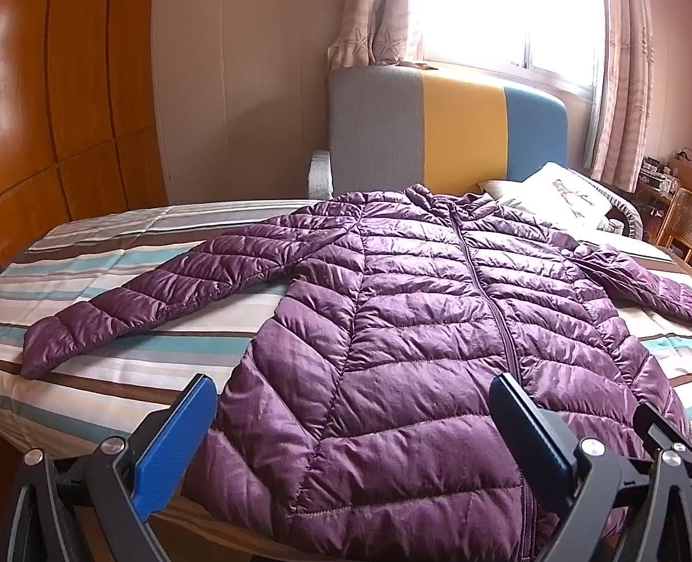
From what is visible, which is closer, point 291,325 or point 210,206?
point 291,325

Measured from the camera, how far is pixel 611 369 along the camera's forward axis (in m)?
0.24

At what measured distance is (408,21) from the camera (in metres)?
1.03

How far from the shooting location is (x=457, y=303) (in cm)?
32.4

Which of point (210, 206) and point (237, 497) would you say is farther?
point (210, 206)

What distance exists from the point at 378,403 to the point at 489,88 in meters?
1.36

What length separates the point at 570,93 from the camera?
4.085ft

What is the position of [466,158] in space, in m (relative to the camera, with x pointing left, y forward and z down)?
(-0.474, 1.190, -0.489)

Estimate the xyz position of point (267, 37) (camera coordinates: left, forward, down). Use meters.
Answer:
(0.364, 1.197, -1.129)

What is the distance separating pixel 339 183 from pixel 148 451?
1.24 meters

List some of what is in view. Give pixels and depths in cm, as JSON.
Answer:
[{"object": "bed", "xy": [99, 270], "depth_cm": 44.4}, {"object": "headboard", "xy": [437, 131], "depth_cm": 115.4}]

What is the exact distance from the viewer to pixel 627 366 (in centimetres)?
23.8

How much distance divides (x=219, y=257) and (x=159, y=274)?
0.288 ft

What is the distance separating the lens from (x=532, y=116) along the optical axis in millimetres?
1134

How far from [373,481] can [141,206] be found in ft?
5.37

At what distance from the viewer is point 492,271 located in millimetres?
397

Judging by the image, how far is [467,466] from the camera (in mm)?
174

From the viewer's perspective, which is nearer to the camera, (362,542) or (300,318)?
(362,542)
